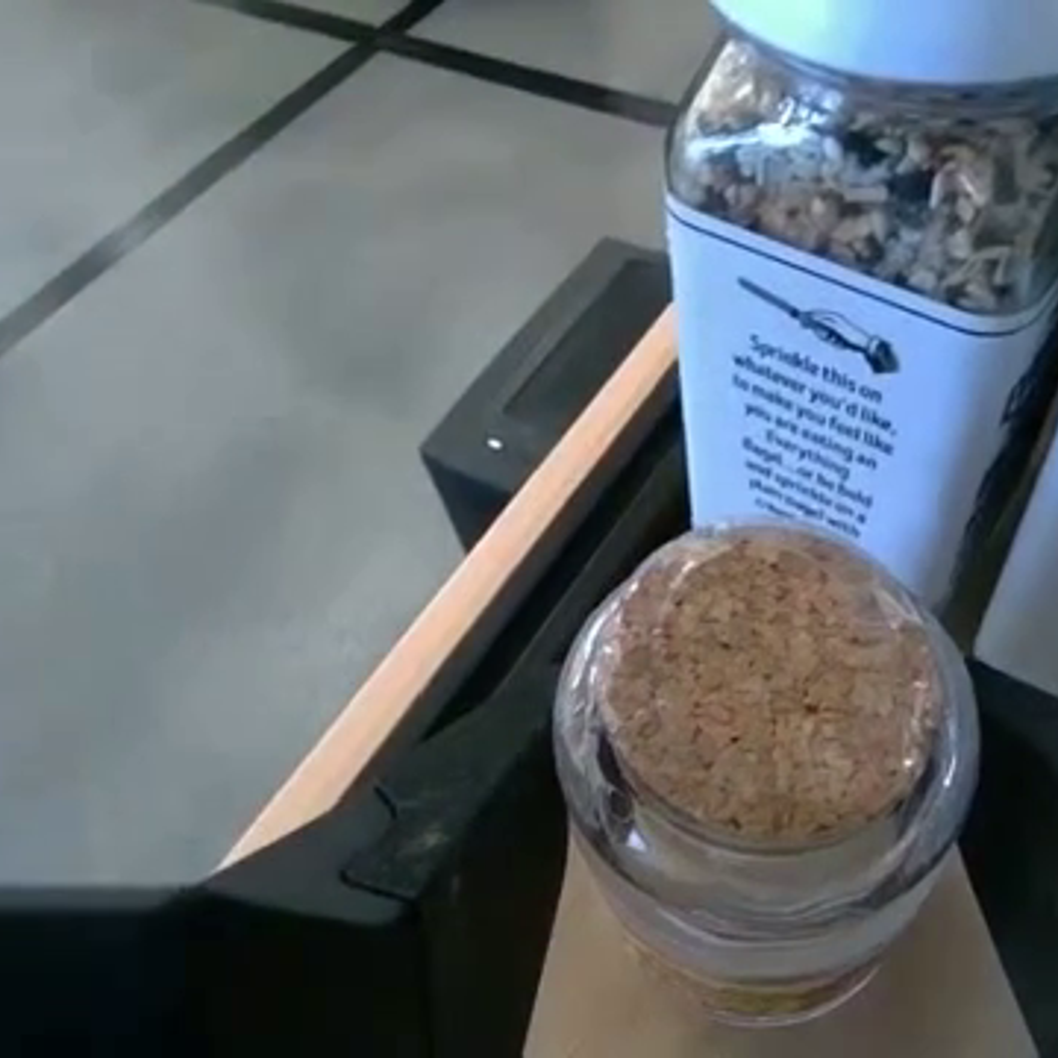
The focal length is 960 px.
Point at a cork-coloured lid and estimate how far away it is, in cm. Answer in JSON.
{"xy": [762, 680], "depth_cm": 8.5}
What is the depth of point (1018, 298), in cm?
8.7
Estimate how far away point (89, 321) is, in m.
1.49
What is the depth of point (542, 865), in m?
0.09
